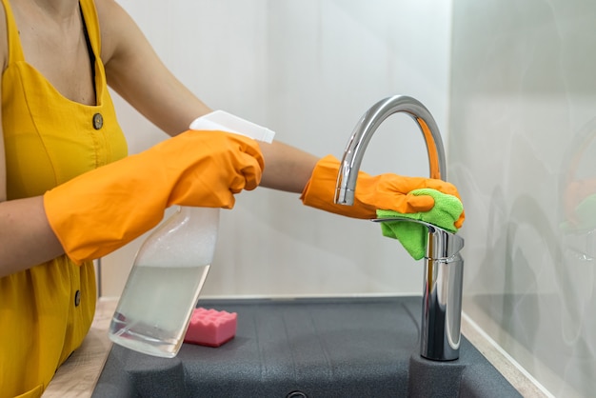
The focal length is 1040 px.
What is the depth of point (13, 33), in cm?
113.5
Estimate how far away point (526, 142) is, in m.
1.328
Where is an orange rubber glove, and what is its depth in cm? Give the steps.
Position in the image: (150, 189)
Opposite edges: (51, 228), (259, 149)
Size in pixels = √((259 − 51)² + (228 − 149)²) = 222 px
Real size ≈ 23.1 cm
Distance = focal length × real size ÷ size in pixels = 1040 × 23.1 ÷ 222 = 108.2 cm
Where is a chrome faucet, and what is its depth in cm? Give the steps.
Position in the image: (438, 238)
Opposite edges: (379, 101), (457, 358)
Size in pixels = √((457 − 379)² + (358 − 101)²) = 269 px
Real size ≈ 33.5 cm
Distance = focal length × real size ÷ size in pixels = 1040 × 33.5 ÷ 269 = 129.5 cm
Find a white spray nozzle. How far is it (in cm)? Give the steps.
Position in the image: (232, 126)
Opposite edges: (194, 119), (274, 134)
Size in pixels = √((274 − 194)² + (134 − 119)²) = 81 px
Real size ≈ 9.0 cm
Distance = focal length × real size ÷ size in pixels = 1040 × 9.0 ÷ 81 = 115.6 cm
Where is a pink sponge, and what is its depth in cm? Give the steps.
Position in the image: (210, 328)
Opposite edges: (187, 331), (235, 323)
Size in pixels = √((235 − 187)² + (331 − 323)²) = 49 px
Real size ≈ 6.7 cm
Distance = focal length × real size ÷ size in pixels = 1040 × 6.7 ÷ 49 = 142.2 cm
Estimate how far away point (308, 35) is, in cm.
155.8
